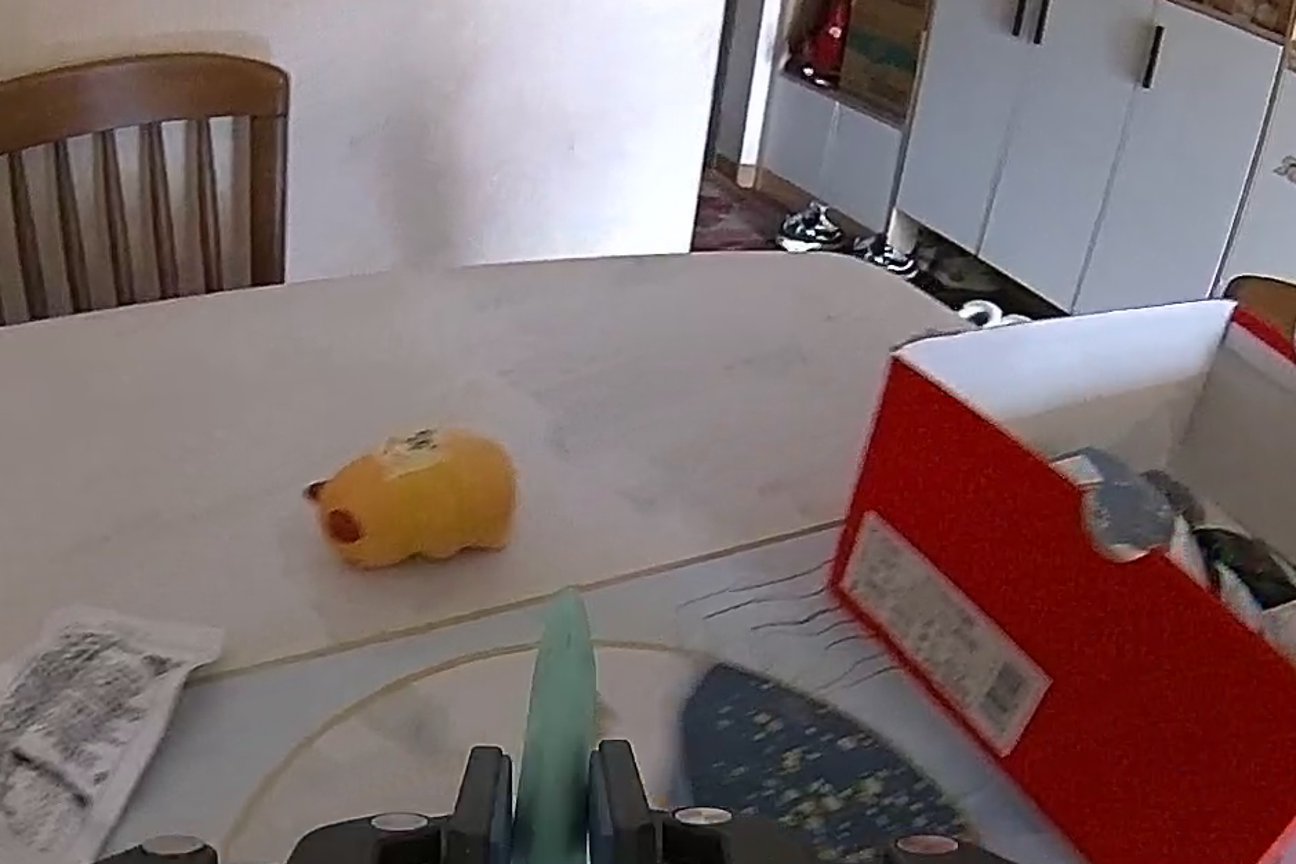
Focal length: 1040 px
(1) Does a leftward nudge carry the yellow animal toy toward the centre or away from the centre of the image?
(A) away from the centre
(B) toward the centre
Solution: (A)
(2) If this photo were flipped horizontally, which side would the red box located at (1166, 739) be on, left or right?
(A) right
(B) left
Solution: (B)
